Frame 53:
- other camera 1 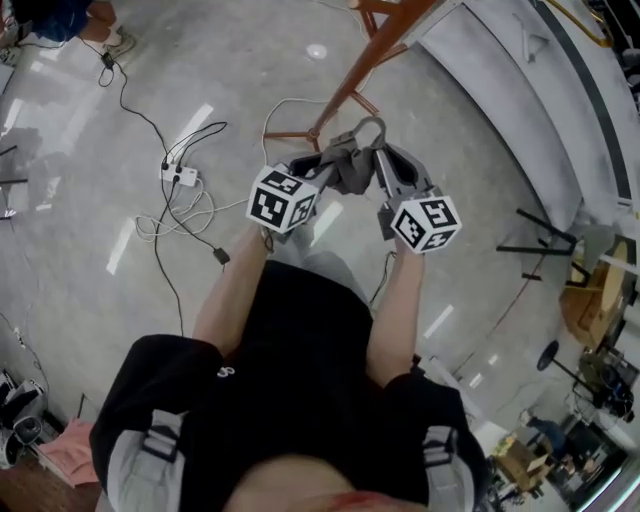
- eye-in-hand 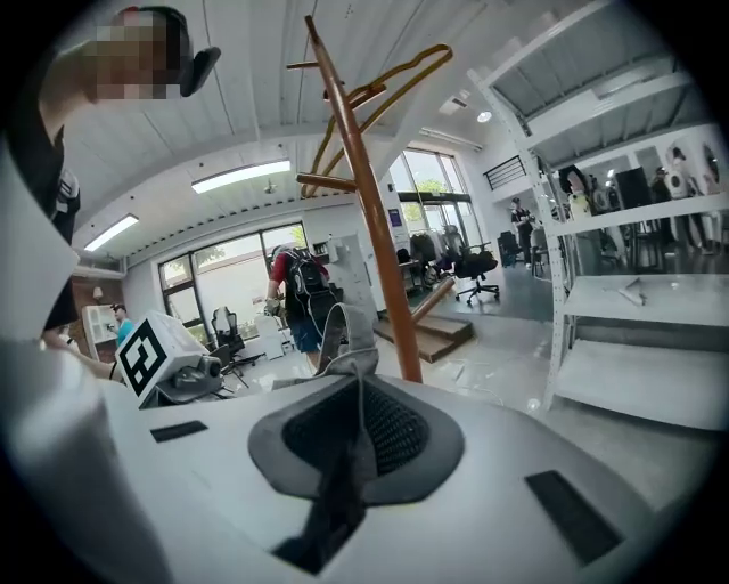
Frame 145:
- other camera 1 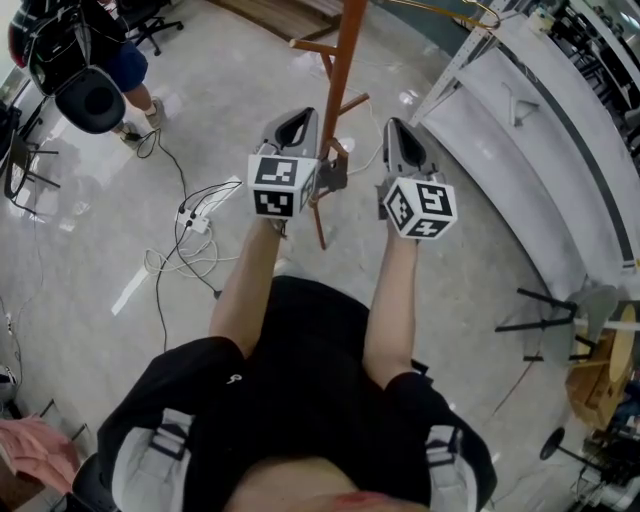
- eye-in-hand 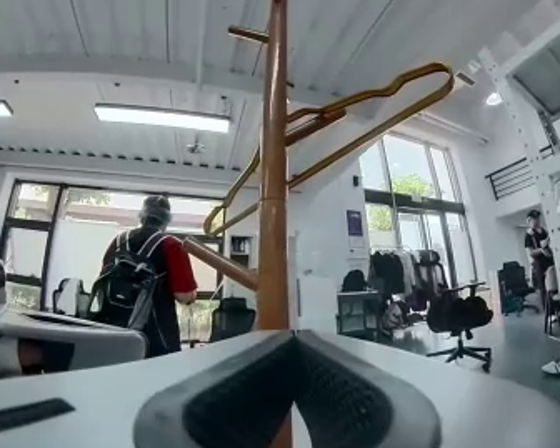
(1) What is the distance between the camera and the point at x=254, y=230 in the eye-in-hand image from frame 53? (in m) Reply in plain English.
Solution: The camera is 3.12 m from the point at x=254, y=230 in the eye-in-hand image from frame 53.
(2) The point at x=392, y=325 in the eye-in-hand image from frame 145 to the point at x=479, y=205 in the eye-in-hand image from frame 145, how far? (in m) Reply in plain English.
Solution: Just about 3.56 m.
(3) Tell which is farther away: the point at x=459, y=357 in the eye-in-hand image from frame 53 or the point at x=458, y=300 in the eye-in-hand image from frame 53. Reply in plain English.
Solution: The point at x=458, y=300 in the eye-in-hand image from frame 53 is further away.
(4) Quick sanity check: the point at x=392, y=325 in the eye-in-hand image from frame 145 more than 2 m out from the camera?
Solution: Yes
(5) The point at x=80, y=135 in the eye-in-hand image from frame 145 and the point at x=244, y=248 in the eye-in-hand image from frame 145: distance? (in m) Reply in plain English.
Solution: About 2.61 m apart.
